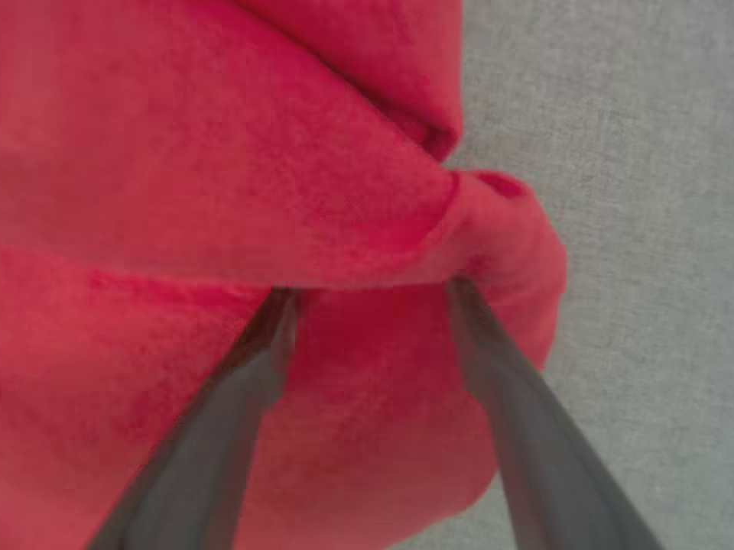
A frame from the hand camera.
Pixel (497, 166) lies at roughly 10.7 cm from the camera.
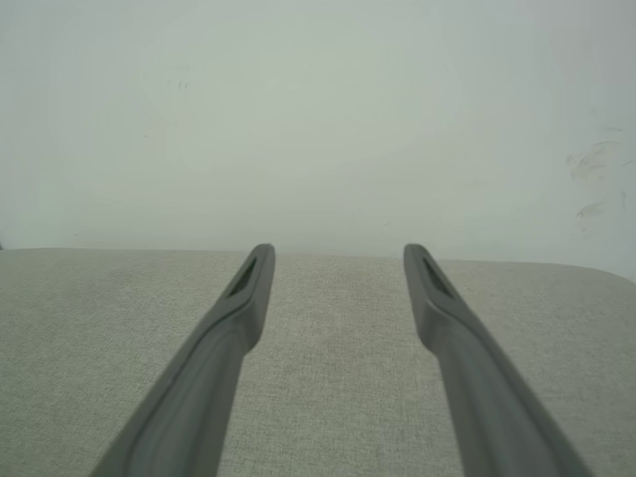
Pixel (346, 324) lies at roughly 32.5 cm from the camera.
